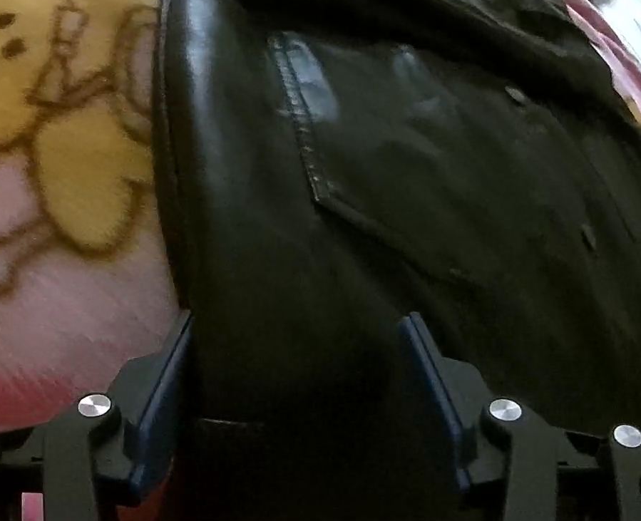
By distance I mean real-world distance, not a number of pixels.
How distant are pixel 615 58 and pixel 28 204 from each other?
0.75m

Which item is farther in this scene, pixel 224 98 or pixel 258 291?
pixel 224 98

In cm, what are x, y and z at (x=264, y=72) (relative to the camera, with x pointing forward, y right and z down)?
(17.5, -2.4, -8.1)

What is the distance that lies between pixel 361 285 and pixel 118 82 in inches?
4.92

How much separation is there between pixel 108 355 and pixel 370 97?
156mm

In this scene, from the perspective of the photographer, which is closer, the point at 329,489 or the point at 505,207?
the point at 329,489

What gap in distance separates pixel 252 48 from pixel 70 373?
6.02 inches

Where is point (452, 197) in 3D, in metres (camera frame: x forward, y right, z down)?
(0.178, 0.056, -0.026)

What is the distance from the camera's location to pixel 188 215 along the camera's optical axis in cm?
12.4

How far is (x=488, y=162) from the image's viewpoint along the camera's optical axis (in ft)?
0.67

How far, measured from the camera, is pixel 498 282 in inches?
6.53

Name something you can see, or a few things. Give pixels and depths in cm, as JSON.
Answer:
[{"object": "black leather jacket", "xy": [371, 135], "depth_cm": 17.8}]

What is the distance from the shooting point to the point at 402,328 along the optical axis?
0.12 meters

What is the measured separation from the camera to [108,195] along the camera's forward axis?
0.436 ft

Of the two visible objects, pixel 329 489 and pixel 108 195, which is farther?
pixel 108 195

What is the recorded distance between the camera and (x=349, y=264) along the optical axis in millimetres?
139

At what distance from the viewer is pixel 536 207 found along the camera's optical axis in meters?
0.20

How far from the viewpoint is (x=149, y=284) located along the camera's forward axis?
0.13 m
